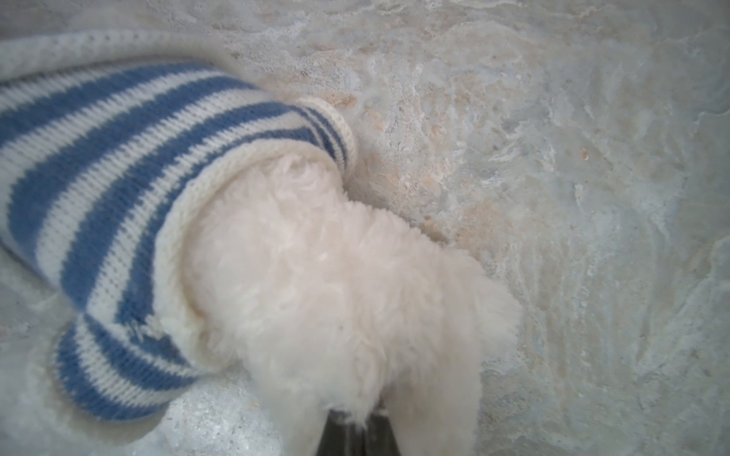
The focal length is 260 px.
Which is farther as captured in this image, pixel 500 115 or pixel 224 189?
pixel 500 115

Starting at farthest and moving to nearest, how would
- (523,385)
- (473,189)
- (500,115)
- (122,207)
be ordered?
(500,115), (473,189), (523,385), (122,207)

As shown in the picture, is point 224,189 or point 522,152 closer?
point 224,189

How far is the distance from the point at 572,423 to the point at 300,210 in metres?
0.221

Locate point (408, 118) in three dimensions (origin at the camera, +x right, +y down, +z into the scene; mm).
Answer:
(50, -103, 223)

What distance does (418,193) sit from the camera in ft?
0.670

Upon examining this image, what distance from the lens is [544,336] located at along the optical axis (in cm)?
18.4

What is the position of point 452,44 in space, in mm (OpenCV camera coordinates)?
(100, -186, 254)

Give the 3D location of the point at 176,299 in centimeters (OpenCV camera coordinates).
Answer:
(-5.4, 1.6, 8.0)

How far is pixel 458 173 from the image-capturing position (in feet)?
0.701

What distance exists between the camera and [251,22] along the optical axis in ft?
0.764

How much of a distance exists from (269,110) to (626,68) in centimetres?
39.0

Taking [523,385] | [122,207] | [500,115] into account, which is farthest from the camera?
[500,115]

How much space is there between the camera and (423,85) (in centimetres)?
23.5

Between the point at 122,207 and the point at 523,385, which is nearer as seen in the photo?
the point at 122,207

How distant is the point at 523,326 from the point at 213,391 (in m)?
0.209

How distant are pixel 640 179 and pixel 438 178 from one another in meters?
0.194

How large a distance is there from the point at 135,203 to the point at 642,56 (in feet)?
1.544

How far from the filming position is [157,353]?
8.3cm

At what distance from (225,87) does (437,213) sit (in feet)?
0.523

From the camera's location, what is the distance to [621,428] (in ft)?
0.567

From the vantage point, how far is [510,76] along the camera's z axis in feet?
0.825

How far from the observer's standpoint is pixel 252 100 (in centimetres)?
9.2
